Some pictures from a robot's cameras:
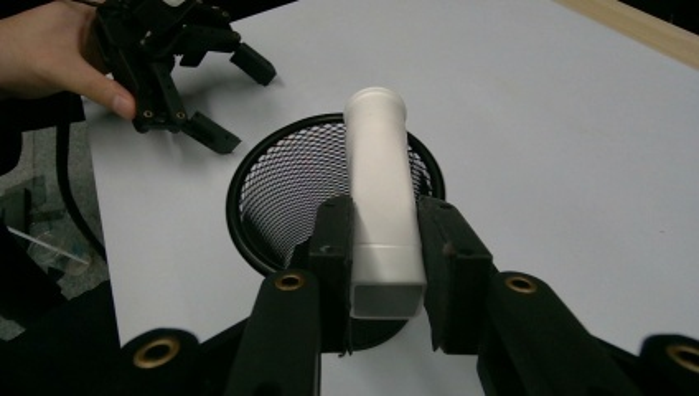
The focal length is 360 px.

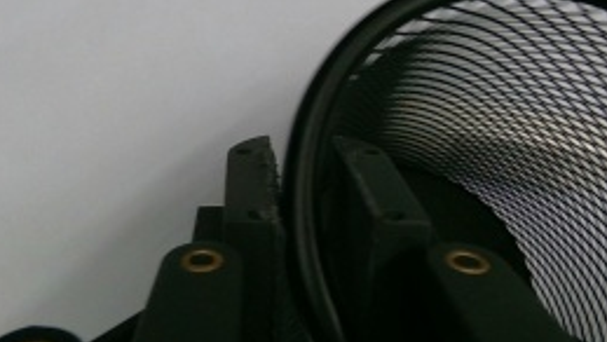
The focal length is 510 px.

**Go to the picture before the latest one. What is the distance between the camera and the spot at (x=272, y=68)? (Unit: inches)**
13.4 inches, roughly.

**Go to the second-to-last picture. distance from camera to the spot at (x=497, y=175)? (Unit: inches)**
Somewhere near 10.6 inches.

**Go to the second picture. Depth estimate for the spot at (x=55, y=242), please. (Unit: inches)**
About 6.6 inches from the camera.

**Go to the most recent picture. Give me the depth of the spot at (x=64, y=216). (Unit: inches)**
Somewhere near 6.7 inches.

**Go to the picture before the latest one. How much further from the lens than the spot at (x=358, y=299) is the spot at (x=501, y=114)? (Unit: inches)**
It's 8.5 inches farther away.

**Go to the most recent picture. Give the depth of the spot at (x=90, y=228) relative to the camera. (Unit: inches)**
Roughly 6.7 inches from the viewpoint.

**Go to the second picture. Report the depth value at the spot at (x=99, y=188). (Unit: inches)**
Maybe 6.9 inches.

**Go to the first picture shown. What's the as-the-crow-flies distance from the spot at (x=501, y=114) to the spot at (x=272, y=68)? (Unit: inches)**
Roughly 8.4 inches in a straight line.

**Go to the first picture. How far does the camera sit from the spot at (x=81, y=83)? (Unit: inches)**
It's 9.8 inches away.

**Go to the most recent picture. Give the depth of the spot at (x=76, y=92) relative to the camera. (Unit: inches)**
Close to 7.4 inches.

